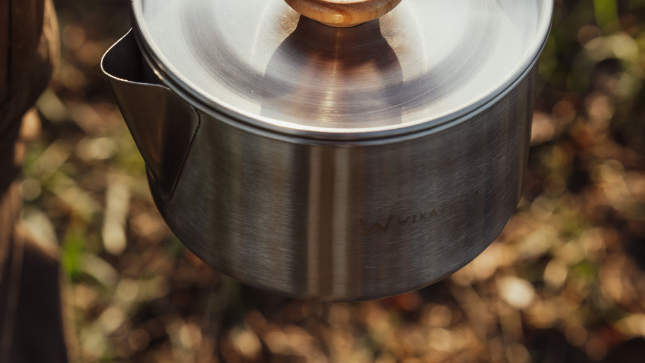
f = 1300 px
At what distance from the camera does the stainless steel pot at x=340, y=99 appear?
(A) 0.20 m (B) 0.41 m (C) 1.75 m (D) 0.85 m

B

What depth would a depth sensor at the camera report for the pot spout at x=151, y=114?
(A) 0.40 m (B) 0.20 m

A

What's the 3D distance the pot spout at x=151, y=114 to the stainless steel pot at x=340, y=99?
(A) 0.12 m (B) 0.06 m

B

